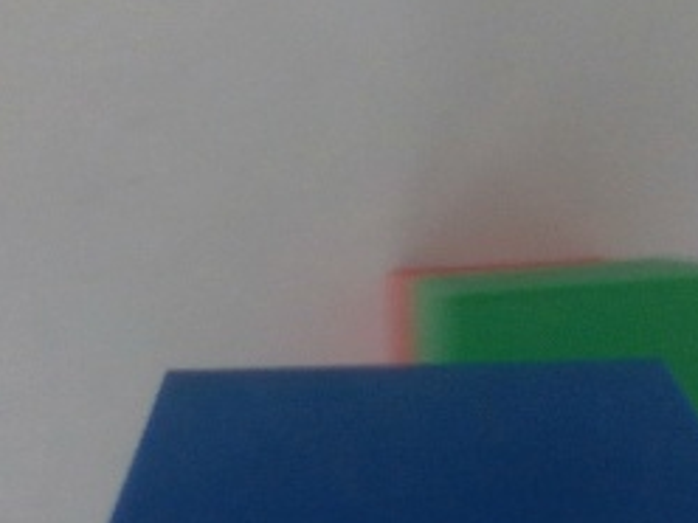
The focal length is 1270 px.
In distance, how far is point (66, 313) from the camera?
288 millimetres

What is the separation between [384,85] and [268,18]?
29 mm

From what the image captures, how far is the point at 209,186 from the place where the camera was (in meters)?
0.288

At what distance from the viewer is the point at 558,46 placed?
292mm

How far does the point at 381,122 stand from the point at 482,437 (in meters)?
0.165

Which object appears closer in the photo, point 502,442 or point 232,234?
point 502,442

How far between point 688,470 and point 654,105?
7.07 inches

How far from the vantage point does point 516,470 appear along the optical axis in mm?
125

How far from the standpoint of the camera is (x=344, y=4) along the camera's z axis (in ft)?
0.949

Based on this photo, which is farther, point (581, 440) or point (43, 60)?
point (43, 60)

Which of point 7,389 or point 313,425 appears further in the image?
point 7,389

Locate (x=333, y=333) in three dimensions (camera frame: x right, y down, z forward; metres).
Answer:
(-0.004, 0.016, 0.290)

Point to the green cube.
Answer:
[600, 344]

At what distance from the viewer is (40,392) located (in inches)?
11.35

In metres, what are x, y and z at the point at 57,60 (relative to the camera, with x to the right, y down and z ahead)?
(-0.064, -0.044, 0.287)

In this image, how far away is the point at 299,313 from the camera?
0.950 feet

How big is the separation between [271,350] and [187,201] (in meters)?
0.038

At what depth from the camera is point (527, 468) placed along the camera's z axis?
126mm
